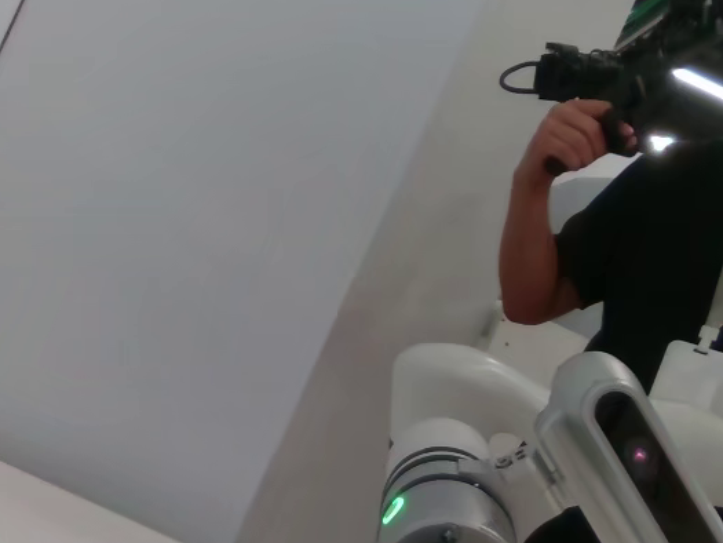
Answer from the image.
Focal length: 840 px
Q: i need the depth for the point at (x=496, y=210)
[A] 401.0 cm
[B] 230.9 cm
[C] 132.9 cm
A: [C] 132.9 cm
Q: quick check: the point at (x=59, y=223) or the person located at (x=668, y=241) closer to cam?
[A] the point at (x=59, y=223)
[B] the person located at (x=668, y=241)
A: [A] the point at (x=59, y=223)
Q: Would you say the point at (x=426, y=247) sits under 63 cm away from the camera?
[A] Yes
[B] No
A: [B] No
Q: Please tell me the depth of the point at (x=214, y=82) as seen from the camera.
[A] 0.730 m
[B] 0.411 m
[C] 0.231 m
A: [A] 0.730 m
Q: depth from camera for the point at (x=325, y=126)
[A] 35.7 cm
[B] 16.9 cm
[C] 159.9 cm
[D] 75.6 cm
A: [D] 75.6 cm
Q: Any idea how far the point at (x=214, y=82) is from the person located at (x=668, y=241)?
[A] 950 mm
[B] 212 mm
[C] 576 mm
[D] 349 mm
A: [C] 576 mm
